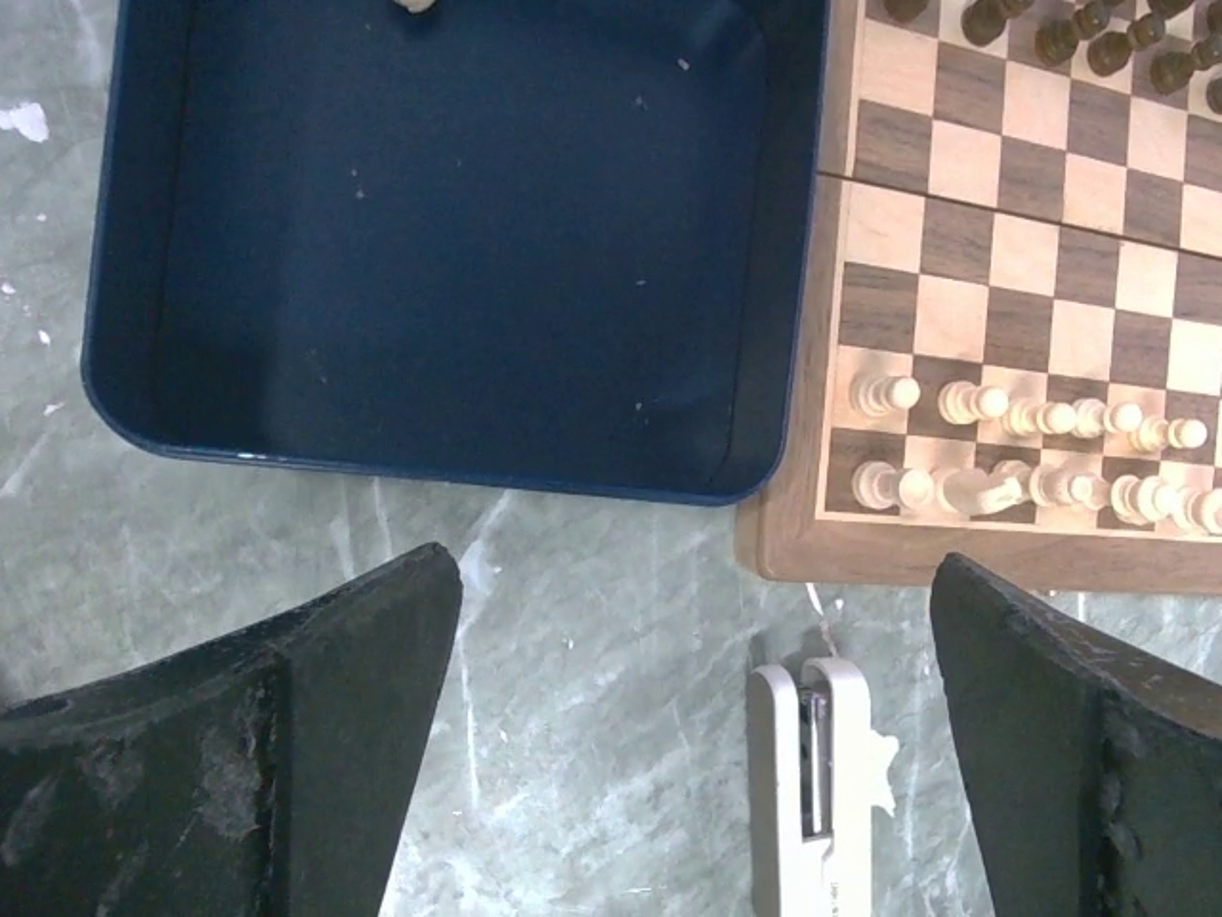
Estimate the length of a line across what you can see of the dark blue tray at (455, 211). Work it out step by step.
Actual span ≈ 18.8 cm
Edge pixels: (102, 193), (802, 255)
Span in the image = √((802 − 102)² + (255 − 193)²) = 703 px
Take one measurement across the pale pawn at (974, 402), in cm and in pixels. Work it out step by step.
Actual span ≈ 2.5 cm
Edge pixels: (938, 402), (1009, 402)
Span in the image = 1009 − 938 = 71 px
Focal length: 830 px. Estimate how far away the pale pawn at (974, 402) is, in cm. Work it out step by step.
Depth = focal length × actual span ÷ span in the image = 830 × 2.5 ÷ 71 = 29.2 cm
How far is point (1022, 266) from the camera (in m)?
0.318
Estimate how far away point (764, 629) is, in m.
0.315
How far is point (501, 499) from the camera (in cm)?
28.2
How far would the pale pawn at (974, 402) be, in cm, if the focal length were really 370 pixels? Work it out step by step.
Depth = focal length × actual span ÷ span in the image = 370 × 2.5 ÷ 71 = 13.0 cm
